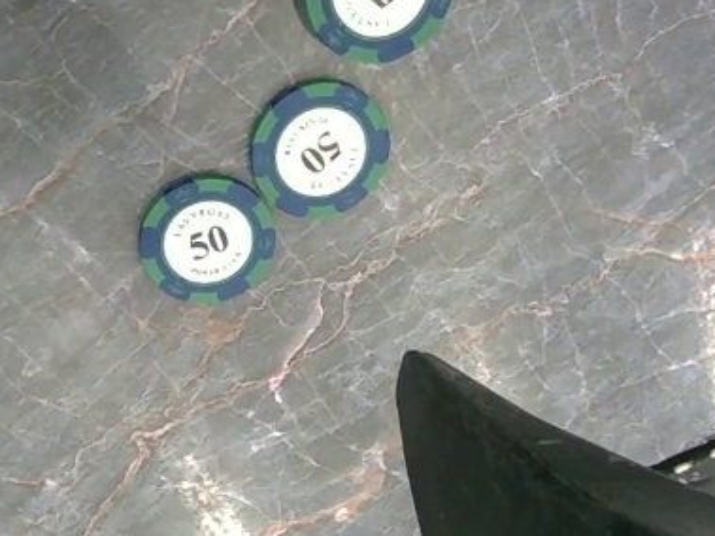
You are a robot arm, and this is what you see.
> which is nearer, the surface at column 276, row 68 or the surface at column 525, row 159
Format: JSON
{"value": "surface at column 276, row 68"}
> Relative to the camera, is the surface at column 391, row 97 nearer than the surface at column 363, row 355? Format: JSON
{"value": true}
> How long would a straight line from the surface at column 525, row 159 to the surface at column 16, row 210 be, in inches? Format: JSON
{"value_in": 5.9}
> what is distance of the surface at column 219, row 427 to the camera
In inches, please. Format: JSON
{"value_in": 10.6}
> Which lies at a shorter distance from the camera: the surface at column 117, row 525 or the surface at column 16, row 210? Format: JSON
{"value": "surface at column 16, row 210"}
> Give an estimate of the distance between the surface at column 391, row 97 and the surface at column 363, row 355. In inches, please. Format: JSON
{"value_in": 3.4}
